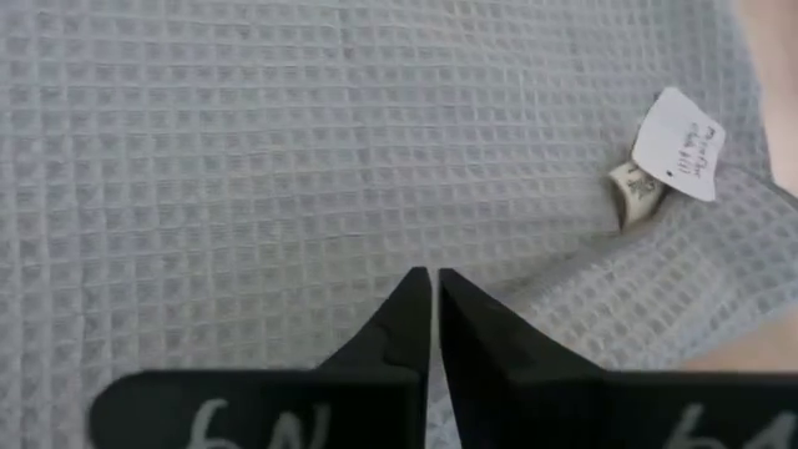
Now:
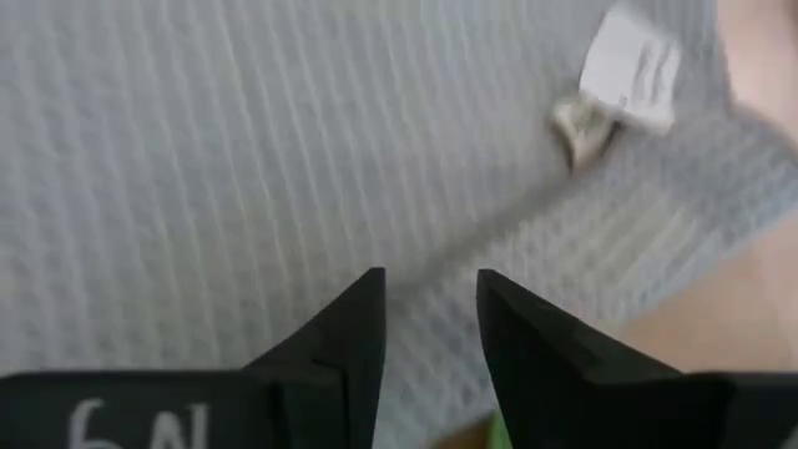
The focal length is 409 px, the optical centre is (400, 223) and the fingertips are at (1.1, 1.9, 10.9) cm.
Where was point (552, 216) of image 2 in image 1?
[606, 267]
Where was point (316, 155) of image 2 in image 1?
[407, 192]
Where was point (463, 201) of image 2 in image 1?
[527, 244]
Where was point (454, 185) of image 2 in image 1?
[519, 229]
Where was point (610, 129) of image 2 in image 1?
[661, 192]
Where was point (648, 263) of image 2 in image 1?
[692, 320]
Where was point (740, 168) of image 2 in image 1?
[775, 243]
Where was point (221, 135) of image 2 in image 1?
[326, 167]
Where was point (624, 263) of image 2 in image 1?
[670, 317]
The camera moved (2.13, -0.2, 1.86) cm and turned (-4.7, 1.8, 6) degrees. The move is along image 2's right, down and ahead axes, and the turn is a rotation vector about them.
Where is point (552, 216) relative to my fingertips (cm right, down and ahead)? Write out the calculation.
Same point in image 1: (606, 267)
Lens distortion: small
Corrected for the turn = (606, 267) rotated by (4.7, -1.8, -6) degrees = (591, 212)
Shift in x = 591 − 552 = 39 px
Pixels from centre = 591 − 400 = 191 px
Depth = (focal length × move right − pixels from centre × move ahead) / shift = (409 × 2.13 − 191 × 1.86) / 39 = (871.17 − 355.26) / 39 = 515.91 / 39 = 13.2 cm
Right of the camera = (x − centre x) × depth / focal length = (552 − 400) × 13.2 / 409 = 4.9 cm
Down from the camera = (y − centre y) × depth / focal length = (216 − 223) × 13.2 / 409 = -0.2 cm
Offset = (right, down, depth) − fingertips = (4.9, -0.2, 13.2) − (1.1, 1.9, 10.9) = (3.8, -2.1, 2.3) cm
Is that point where the fingertips would close? no
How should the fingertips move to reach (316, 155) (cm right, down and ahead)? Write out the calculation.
Same point in image 1: (407, 192)
Lens distortion: small
Corrected for the turn = (407, 192) rotated by (4.7, -1.8, -6) degrees = (389, 158)
Shift in x = 389 − 316 = 73 px
Pixels from centre = 389 − 400 = -11 px
Depth = (focal length × move right − pixels from centre × move ahead) / shift = (409 × 2.13 − (-11) × 1.86) / 73 = (871.17 − (-20.46)) / 73 = 891.63 / 73 = 12.2 cm
Right of the camera = (x − centre x) × depth / focal length = (316 − 400) × 12.2 / 409 = -2.5 cm
Down from the camera = (y − centre y) × depth / focal length = (155 − 223) × 12.2 / 409 = -2.0 cm
Offset = (right, down, depth) − fingertips = (-2.5, -2.0, 12.2) − (1.1, 1.9, 10.9) = (-3.6, -3.9, 1.3) cm
Is that point where the fingertips would close? no
